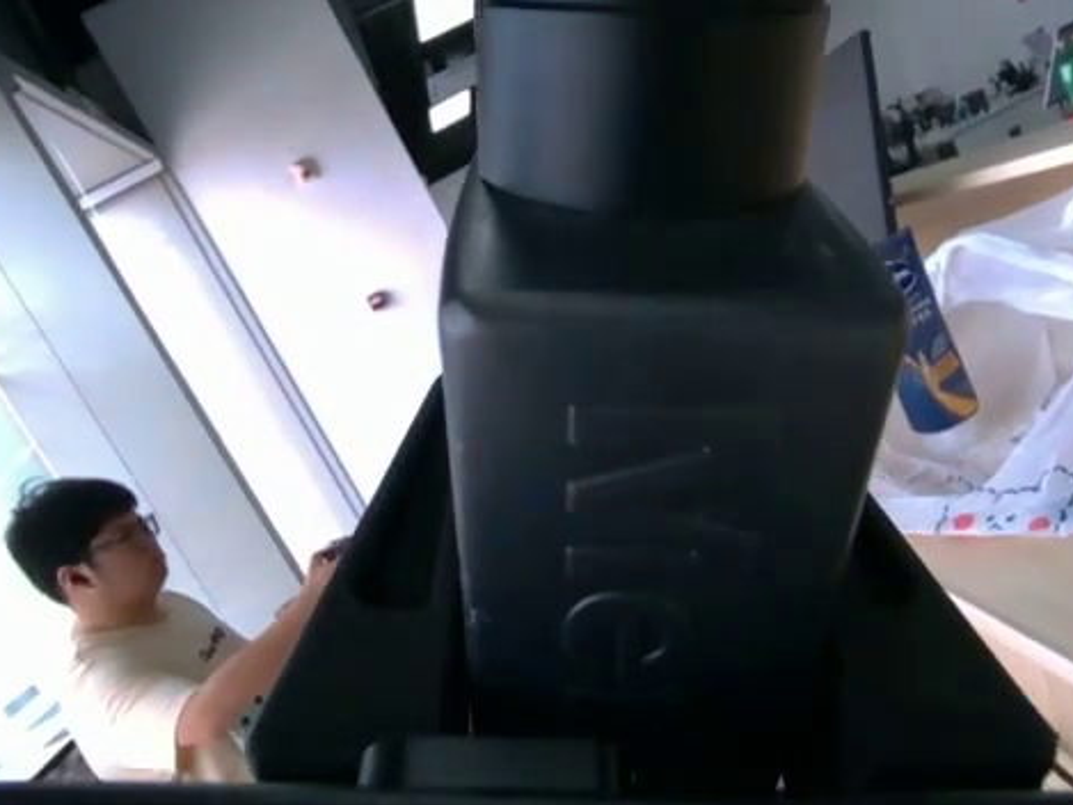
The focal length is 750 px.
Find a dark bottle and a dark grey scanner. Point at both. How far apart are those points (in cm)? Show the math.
Dark bottle: pixel (676, 312), depth ≈ 5.5 cm
Dark grey scanner: pixel (639, 627), depth ≈ 7.0 cm
Difference across the image ≈ 2.7 cm
Depth difference = 7.0 − 5.5 = 1.5 cm
Straight-line distance = √(difference across the image² + depth difference²) = √(2.7² + 1.5²) = 3.1 cm
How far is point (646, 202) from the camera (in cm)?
6.3
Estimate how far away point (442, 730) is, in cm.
6.8
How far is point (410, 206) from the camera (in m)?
3.38
